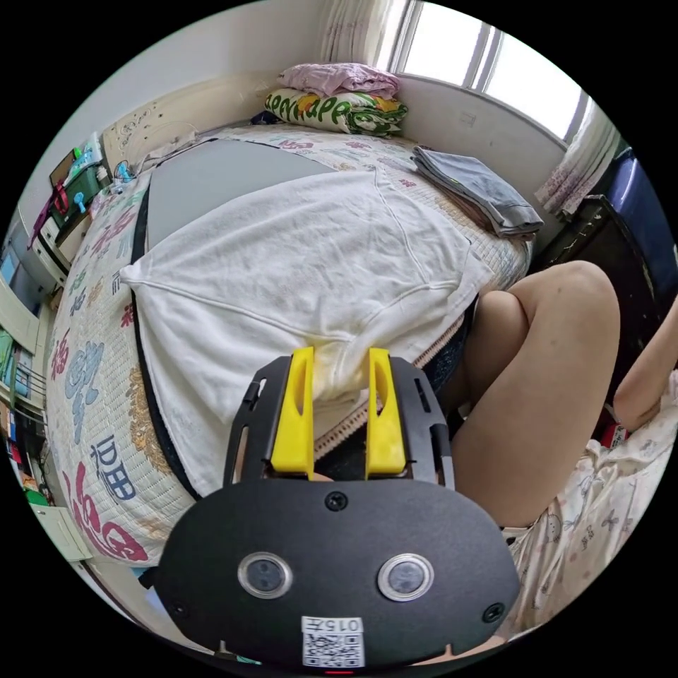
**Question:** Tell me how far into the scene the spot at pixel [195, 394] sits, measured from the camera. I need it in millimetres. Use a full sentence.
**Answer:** The spot at pixel [195, 394] sits 200mm from the camera.

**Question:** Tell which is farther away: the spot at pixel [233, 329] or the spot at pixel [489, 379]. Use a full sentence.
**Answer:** As for the spot at pixel [233, 329] and the spot at pixel [489, 379], the farther away is the spot at pixel [489, 379].

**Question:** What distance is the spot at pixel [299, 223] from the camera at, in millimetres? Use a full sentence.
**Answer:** The z-distance from the camera to the spot at pixel [299, 223] is 298mm.

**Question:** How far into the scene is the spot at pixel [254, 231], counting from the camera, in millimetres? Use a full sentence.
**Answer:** The photo places the spot at pixel [254, 231] at a depth of 282mm.

